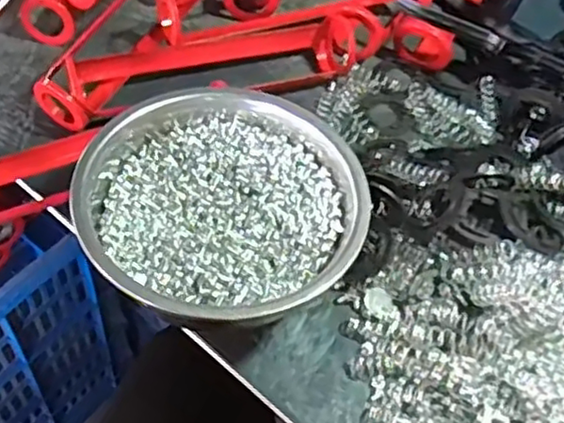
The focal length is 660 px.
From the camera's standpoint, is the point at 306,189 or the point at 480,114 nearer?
the point at 306,189

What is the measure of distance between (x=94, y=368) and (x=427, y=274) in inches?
23.27

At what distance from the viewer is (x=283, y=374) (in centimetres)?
43.6

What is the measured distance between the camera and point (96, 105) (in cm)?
55.8

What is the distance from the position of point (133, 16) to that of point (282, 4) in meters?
0.153

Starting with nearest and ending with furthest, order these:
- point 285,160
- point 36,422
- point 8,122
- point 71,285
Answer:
point 285,160 → point 8,122 → point 71,285 → point 36,422

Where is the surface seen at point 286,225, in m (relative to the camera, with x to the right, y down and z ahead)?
(0.001, 0.009, 0.450)

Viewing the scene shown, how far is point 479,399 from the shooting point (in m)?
0.429

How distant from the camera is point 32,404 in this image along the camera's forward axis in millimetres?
824

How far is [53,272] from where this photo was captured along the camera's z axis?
2.219ft

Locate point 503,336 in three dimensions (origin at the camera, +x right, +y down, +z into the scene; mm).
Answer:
(133, 78, 444)

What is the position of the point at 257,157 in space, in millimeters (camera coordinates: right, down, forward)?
(-20, -39, 481)

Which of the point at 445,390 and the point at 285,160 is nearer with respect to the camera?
the point at 445,390

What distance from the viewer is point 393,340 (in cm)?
44.9

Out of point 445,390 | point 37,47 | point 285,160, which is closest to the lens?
point 445,390

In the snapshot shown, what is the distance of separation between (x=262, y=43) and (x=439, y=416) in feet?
1.176

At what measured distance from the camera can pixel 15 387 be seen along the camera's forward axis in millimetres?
777

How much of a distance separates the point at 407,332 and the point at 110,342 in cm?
56.0

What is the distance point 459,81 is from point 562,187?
0.171 meters

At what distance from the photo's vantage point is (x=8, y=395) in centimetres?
77.4

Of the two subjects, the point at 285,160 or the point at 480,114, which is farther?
the point at 480,114

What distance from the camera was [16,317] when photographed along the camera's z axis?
0.690 m

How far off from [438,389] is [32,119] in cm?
38.6
